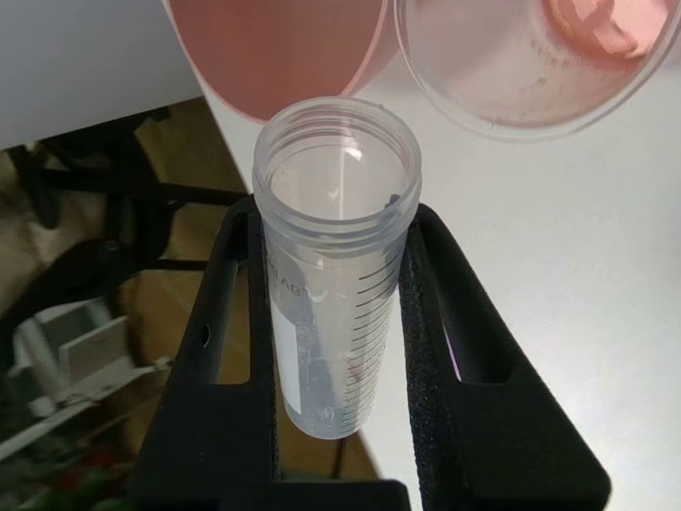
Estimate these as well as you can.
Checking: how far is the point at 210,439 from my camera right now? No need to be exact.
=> Roughly 7 cm from the viewpoint.
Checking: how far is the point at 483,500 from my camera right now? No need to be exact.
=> Roughly 7 cm from the viewpoint.
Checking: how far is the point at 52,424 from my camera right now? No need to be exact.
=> Roughly 260 cm from the viewpoint.
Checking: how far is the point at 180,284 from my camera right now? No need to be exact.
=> Roughly 219 cm from the viewpoint.
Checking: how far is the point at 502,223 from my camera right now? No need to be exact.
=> Roughly 31 cm from the viewpoint.
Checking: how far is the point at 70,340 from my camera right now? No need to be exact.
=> Roughly 259 cm from the viewpoint.
